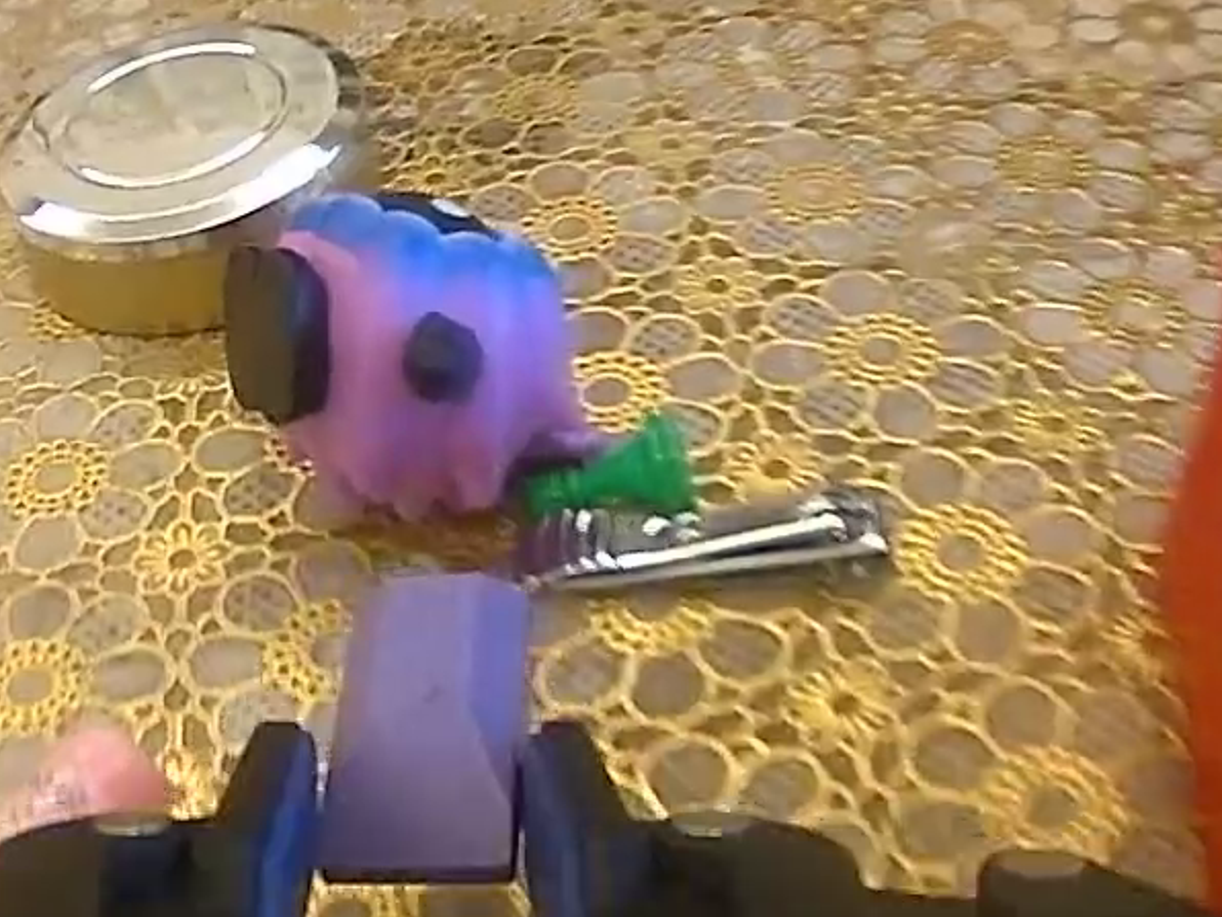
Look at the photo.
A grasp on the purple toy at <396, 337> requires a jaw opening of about 2 inches.
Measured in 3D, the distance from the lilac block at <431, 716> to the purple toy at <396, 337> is 3 inches.
